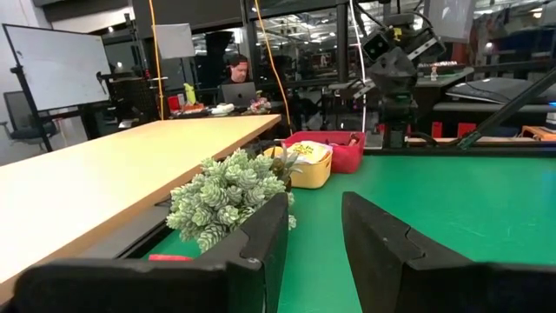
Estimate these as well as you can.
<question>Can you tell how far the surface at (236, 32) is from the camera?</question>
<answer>approx. 3.211m</answer>
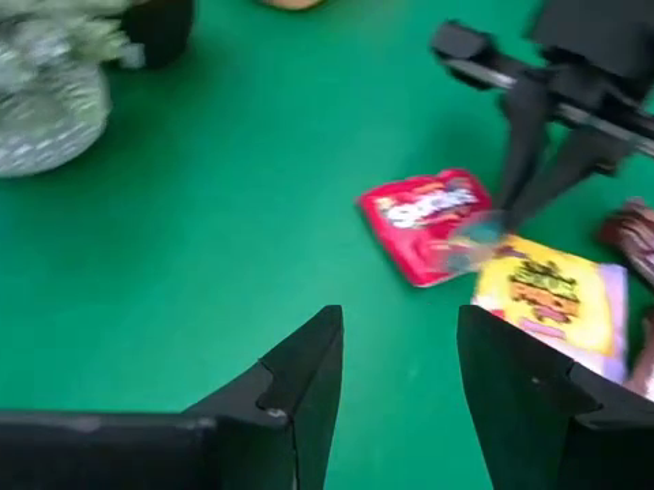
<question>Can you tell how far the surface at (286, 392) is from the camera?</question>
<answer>approx. 0.064m</answer>
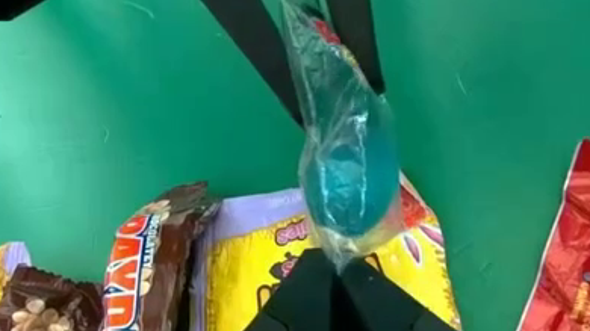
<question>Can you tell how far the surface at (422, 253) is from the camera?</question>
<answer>approx. 0.138m</answer>
